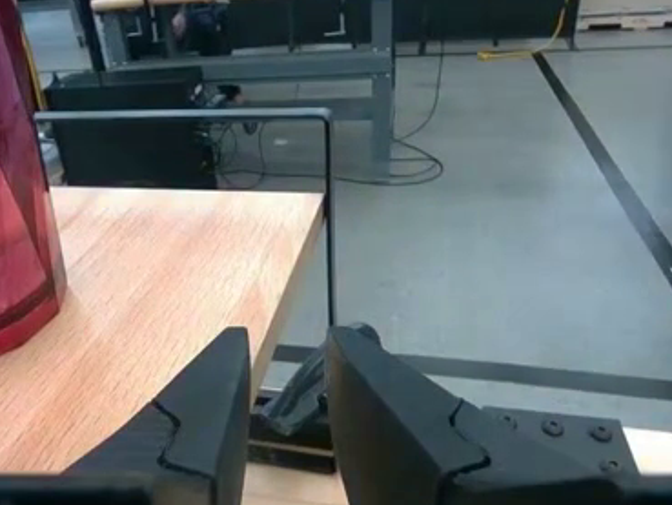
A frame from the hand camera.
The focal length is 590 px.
Say the depth of the spot at pixel (647,20). Answer: 13.6 ft.
Tell me how far into the scene the spot at pixel (153,152) sits, measured from the camera. Answer: 7.7 ft.
Camera distance of the spot at pixel (277,170)? Answer: 9.2 ft.
Distance of the spot at pixel (631,179) from the lens? Answer: 8.8 ft.
What's the depth to the spot at pixel (350,197)? Answer: 8.4 ft.
What's the depth to the spot at pixel (474,243)? Answer: 7.3 ft.
Estimate the real-world distance between the spot at pixel (647,20) and the spot at pixel (153,152). Answer: 11.3 ft.
Is the spot at pixel (230,478) out past 0.2 ft from the camera? Answer: Yes.
